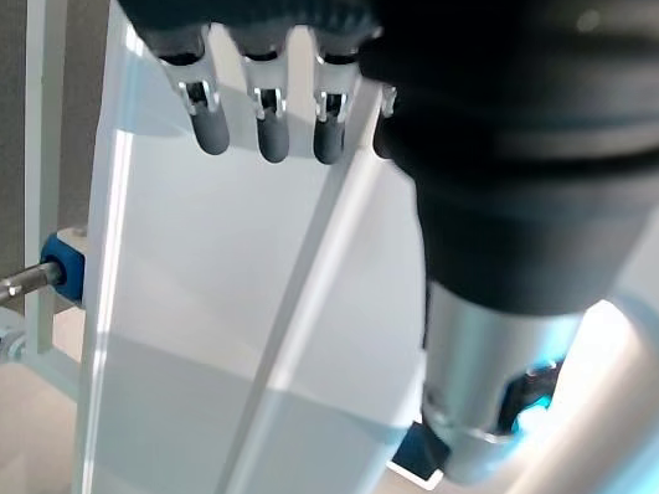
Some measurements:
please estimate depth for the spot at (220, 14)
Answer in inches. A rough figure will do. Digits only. 3
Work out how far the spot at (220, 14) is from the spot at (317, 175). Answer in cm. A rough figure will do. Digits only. 11
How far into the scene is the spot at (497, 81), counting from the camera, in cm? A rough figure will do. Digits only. 5
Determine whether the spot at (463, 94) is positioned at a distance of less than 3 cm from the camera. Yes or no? no
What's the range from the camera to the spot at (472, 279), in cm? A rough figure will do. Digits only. 6
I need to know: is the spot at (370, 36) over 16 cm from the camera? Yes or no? no
